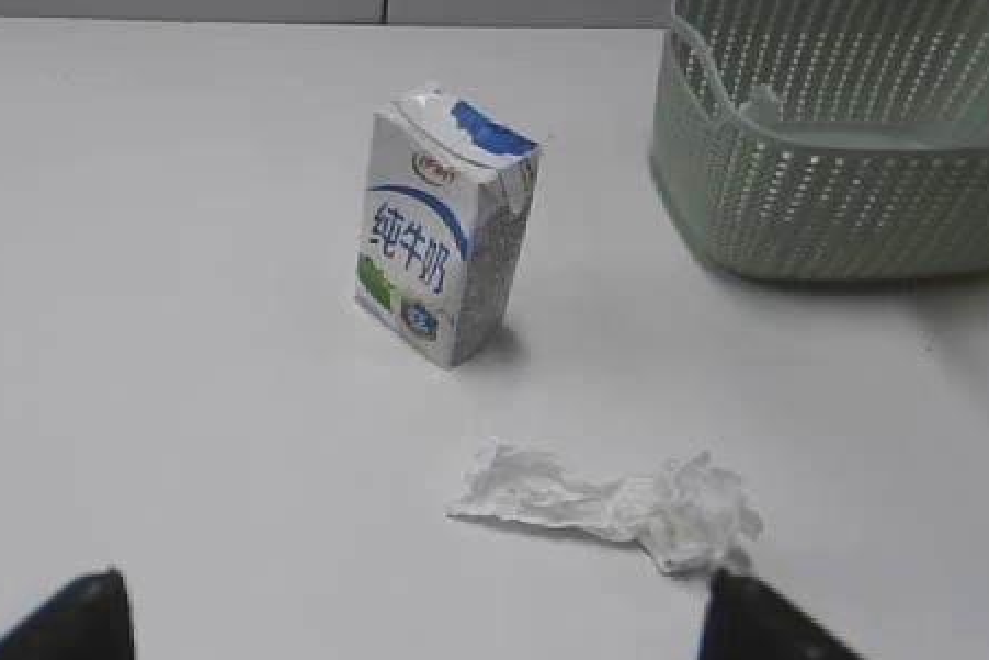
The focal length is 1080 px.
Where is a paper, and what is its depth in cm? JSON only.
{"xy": [689, 511], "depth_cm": 37.9}
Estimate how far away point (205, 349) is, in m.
0.457
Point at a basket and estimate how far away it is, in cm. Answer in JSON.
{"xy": [856, 128], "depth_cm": 63.5}
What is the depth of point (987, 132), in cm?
59.1
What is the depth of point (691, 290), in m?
0.510
